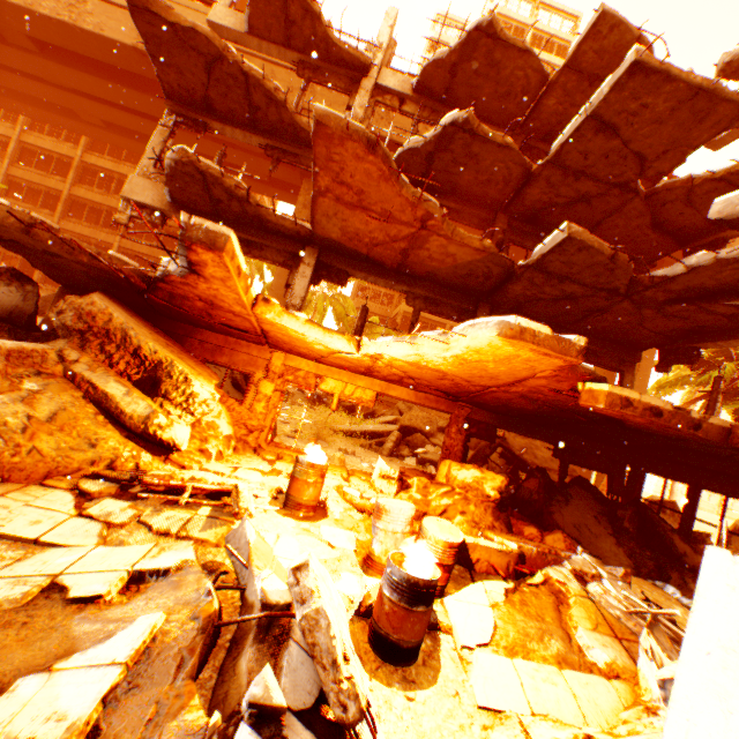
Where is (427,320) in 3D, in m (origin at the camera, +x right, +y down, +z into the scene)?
(5.83, -4.91, 36.94)

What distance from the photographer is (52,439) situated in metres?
5.09

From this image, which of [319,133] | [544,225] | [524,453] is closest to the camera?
[319,133]

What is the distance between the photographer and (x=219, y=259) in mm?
4895

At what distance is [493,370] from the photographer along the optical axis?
6.43 metres

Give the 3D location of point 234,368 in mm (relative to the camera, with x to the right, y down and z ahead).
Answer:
(-3356, -14, 9219)

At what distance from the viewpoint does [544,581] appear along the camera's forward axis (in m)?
5.21

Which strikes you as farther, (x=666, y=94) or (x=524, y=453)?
(x=524, y=453)

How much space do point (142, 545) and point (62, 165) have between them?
4549 centimetres

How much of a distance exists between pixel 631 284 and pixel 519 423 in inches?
163

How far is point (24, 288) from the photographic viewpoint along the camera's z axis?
6871 millimetres

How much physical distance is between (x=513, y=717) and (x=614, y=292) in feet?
27.6

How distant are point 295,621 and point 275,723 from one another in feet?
5.62

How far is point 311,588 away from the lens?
259 cm

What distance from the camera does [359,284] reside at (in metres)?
41.4

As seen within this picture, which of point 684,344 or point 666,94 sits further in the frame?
point 684,344

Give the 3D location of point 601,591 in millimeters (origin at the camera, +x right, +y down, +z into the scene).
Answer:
(2775, 2665, 4430)

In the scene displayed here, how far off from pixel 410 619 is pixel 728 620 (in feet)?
7.60

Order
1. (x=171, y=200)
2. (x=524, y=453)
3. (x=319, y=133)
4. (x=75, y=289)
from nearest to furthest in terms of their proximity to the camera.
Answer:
(x=319, y=133), (x=75, y=289), (x=171, y=200), (x=524, y=453)

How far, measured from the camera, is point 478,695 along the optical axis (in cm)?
332

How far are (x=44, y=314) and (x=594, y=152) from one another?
550 inches

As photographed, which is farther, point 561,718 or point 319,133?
point 319,133

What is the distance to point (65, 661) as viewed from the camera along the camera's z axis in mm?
2131
